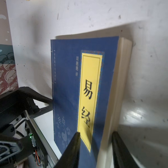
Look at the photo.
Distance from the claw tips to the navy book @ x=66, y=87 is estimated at 7 centimetres.
